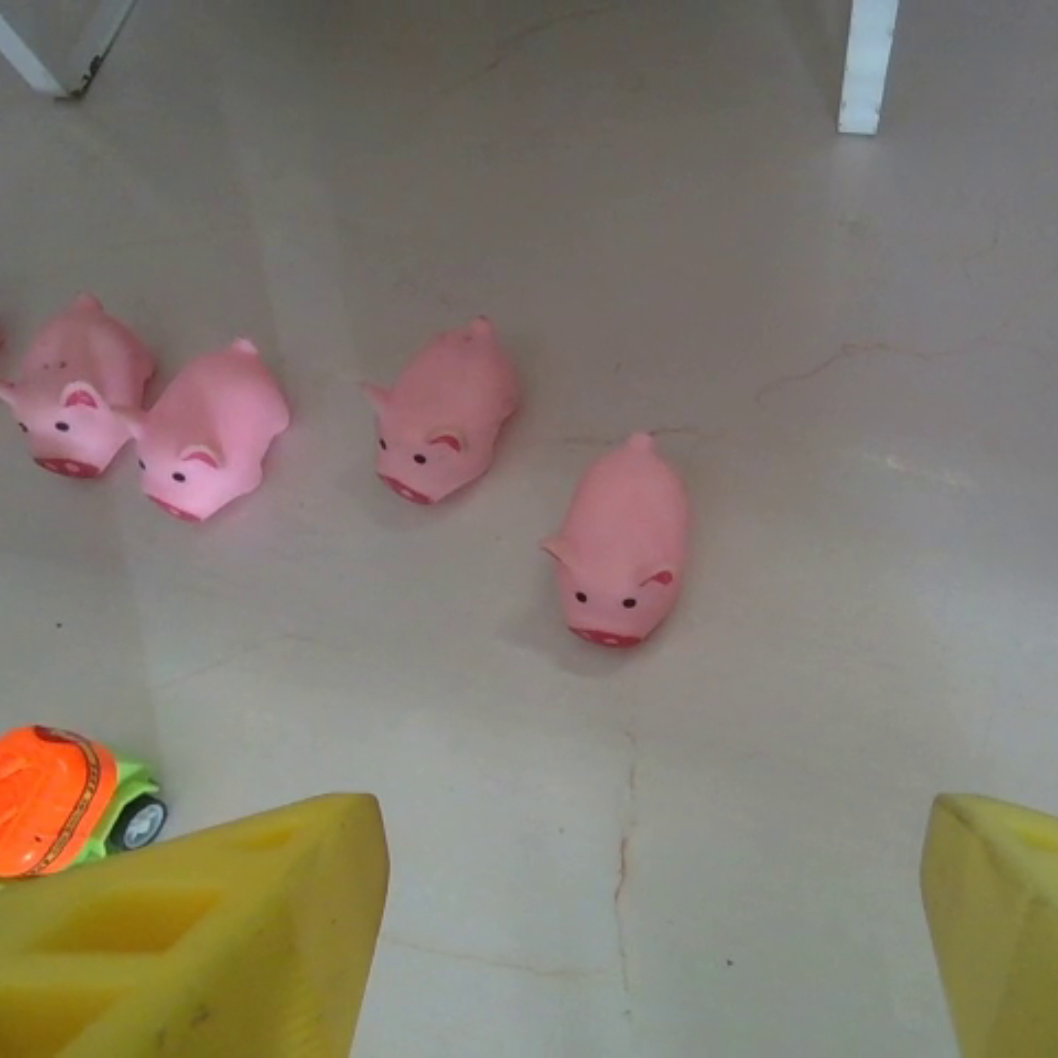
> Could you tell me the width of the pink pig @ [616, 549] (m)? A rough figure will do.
0.03 m
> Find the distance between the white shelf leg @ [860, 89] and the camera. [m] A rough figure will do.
0.25 m
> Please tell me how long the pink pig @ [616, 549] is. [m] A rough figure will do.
0.04 m
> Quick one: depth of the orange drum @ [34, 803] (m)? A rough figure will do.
0.18 m
